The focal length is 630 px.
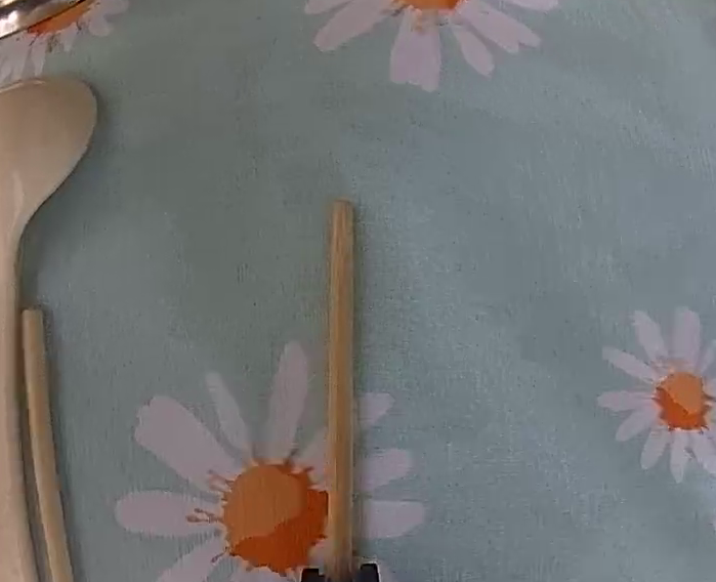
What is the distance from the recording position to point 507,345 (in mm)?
127

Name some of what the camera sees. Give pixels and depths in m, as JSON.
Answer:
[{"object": "chopstick", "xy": [338, 389], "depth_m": 0.127}]

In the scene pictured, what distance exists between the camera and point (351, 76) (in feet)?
0.464

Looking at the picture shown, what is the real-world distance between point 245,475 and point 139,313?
0.141 ft

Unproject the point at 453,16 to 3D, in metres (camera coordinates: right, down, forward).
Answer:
(0.023, -0.068, 0.143)

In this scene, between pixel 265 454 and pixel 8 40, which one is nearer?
pixel 265 454

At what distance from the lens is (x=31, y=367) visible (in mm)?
130

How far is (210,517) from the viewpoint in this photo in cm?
12.4

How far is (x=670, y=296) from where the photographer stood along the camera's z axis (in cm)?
12.7

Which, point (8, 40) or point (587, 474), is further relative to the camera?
point (8, 40)

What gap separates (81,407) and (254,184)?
0.063 meters

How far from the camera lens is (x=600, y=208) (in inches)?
5.19

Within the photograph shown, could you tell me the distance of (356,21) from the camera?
14.4 cm

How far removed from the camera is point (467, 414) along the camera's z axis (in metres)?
0.125

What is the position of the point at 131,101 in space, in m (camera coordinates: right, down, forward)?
(-0.054, -0.049, 0.144)

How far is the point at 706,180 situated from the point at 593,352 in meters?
0.053

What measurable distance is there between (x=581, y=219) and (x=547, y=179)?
0.037 feet
